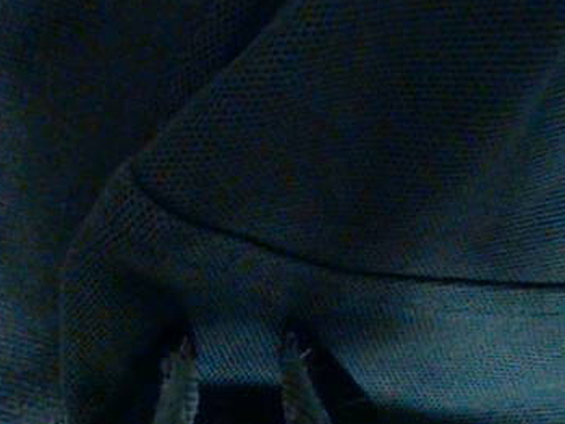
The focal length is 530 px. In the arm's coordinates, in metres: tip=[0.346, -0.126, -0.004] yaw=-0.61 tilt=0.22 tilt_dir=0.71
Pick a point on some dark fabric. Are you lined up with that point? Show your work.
Dark fabric: at (229, 106)
Spot straight below the gripper: (232, 351)
Offset right in the picture ≈ -0.001 m
Offset up in the picture ≈ 0.045 m
Picture right, in the arm's axes = (cos(yaw), sin(yaw)) = (cos(-0.61), sin(-0.61)) = (0.820, -0.573)
Picture up, in the arm's axes = (-sin(yaw), cos(yaw)) = (0.573, 0.820)
Move = offset right * picture right + offset up * picture up = -0.001 * (0.820, -0.573) + 0.045 * (0.573, 0.820) = (0.025, 0.037) m
New position = tip + move = (0.346, -0.126) + (0.025, 0.037) = (0.371, -0.089) m
Distance to move = sqrt(0.025^2 + 0.037^2) = 0.045 m
Lined up (within 0.02 m)? 0.045 >= 0.02, so no
